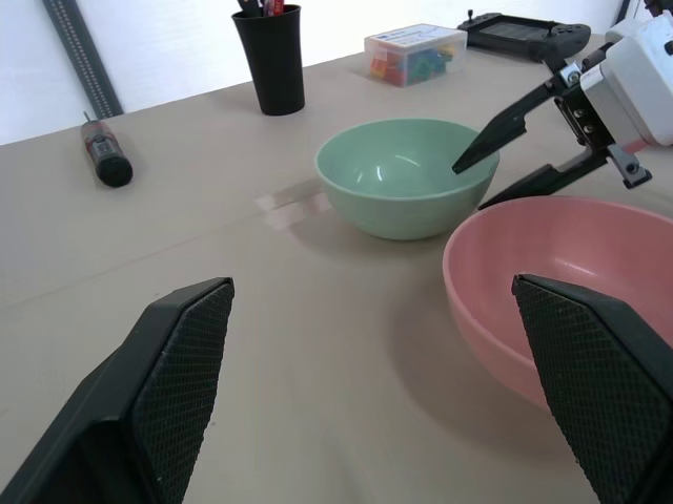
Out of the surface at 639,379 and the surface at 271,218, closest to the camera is the surface at 639,379.
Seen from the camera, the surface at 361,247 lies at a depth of 12.7 in.
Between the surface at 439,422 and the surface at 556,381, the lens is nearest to the surface at 556,381.
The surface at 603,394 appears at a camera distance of 2.7 in.
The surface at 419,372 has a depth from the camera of 9.0 in.
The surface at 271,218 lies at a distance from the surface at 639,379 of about 13.1 in.
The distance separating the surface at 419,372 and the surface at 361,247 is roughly 4.7 in.
